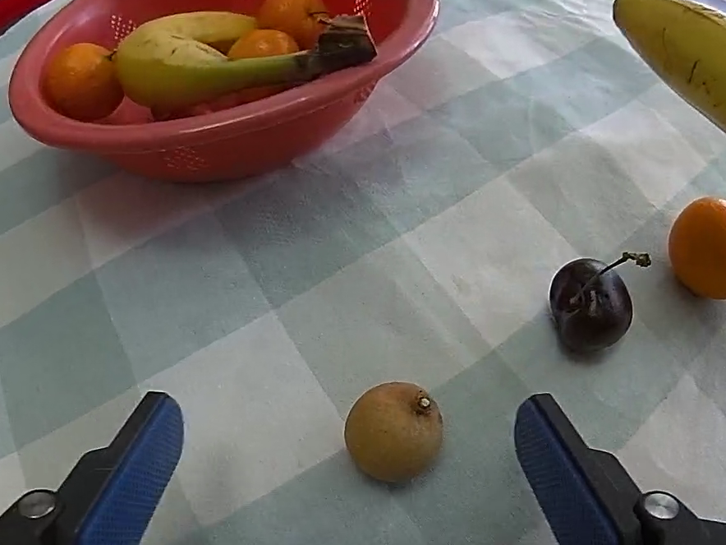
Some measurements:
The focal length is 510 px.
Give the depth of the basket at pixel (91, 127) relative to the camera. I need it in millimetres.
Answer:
156 mm
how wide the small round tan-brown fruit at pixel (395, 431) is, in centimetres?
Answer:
2.8 cm
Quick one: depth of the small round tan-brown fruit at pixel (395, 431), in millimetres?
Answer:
130 mm
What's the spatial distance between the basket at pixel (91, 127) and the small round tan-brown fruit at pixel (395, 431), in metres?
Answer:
0.139 m
